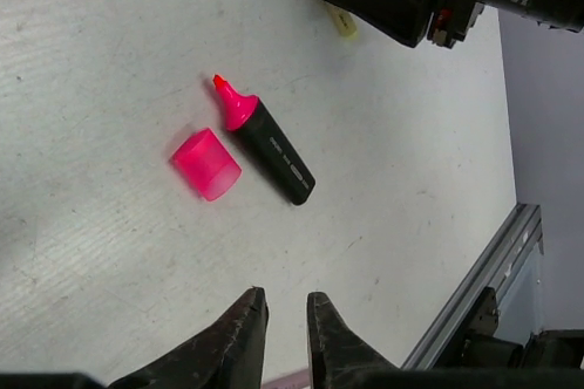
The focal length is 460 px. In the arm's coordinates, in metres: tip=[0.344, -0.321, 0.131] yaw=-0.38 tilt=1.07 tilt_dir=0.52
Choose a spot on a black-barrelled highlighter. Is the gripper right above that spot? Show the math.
Black-barrelled highlighter: pixel (252, 123)
Where the gripper would land: (114, 264)
Offset right in the picture: about 0.075 m
Offset up in the picture: about 0.074 m
Picture right, in the arm's axes = (cos(yaw), sin(yaw)) = (cos(-0.38), sin(-0.38)) = (0.929, -0.371)
Picture up, in the arm's axes = (-sin(yaw), cos(yaw)) = (0.371, 0.929)
Move = offset right * picture right + offset up * picture up = 0.075 * (0.929, -0.371) + 0.074 * (0.371, 0.929) = (0.097, 0.041) m
New position = tip + move = (0.344, -0.321) + (0.097, 0.041) = (0.441, -0.280) m
Length of the move = sqrt(0.097^2 + 0.041^2) = 0.105 m
Lined up (within 0.02 m)? 0.105 >= 0.02, so no
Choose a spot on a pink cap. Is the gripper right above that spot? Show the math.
Pink cap: pixel (202, 158)
Where the gripper would land: (114, 264)
Offset right in the picture: about 0.043 m
Offset up in the picture: about 0.053 m
Picture right, in the arm's axes = (cos(yaw), sin(yaw)) = (cos(-0.38), sin(-0.38)) = (0.929, -0.371)
Picture up, in the arm's axes = (-sin(yaw), cos(yaw)) = (0.371, 0.929)
Move = offset right * picture right + offset up * picture up = 0.043 * (0.929, -0.371) + 0.053 * (0.371, 0.929) = (0.060, 0.033) m
New position = tip + move = (0.344, -0.321) + (0.060, 0.033) = (0.404, -0.288) m
Length of the move = sqrt(0.060^2 + 0.033^2) = 0.068 m
Lined up (within 0.02 m)? 0.068 >= 0.02, so no
